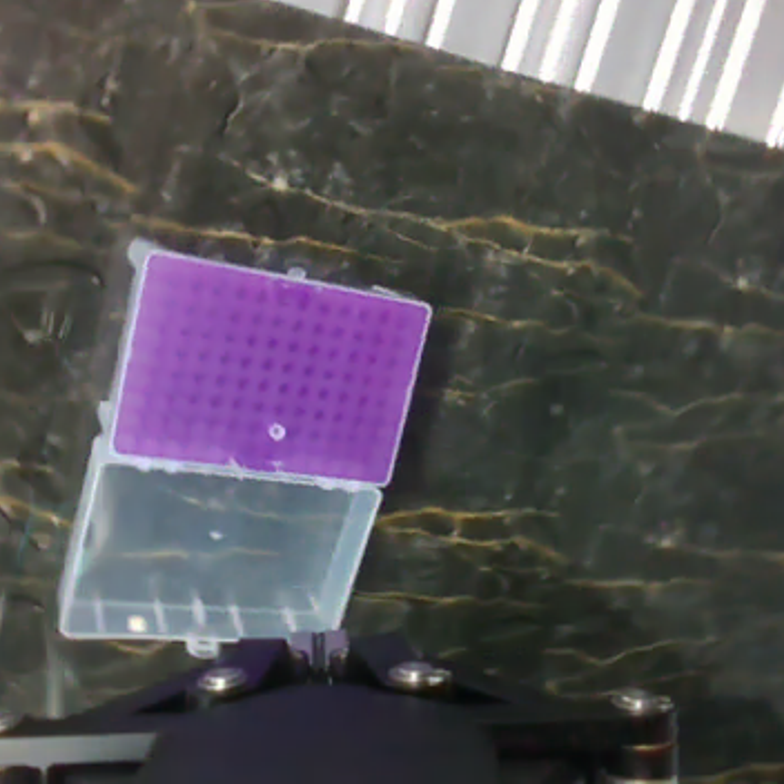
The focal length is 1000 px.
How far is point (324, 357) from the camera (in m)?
0.411
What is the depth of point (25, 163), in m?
0.399
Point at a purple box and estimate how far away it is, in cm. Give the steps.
Location: (270, 361)
Edges: (123, 349), (407, 403)
Span in pixels = √((407 - 123)² + (403 - 349)²) = 289 px
Physical span ≈ 12.1 cm
Depth = focal length · physical span / span in pixels = 1000 · 12.1 / 289 = 41.9 cm
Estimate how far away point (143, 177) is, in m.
0.414
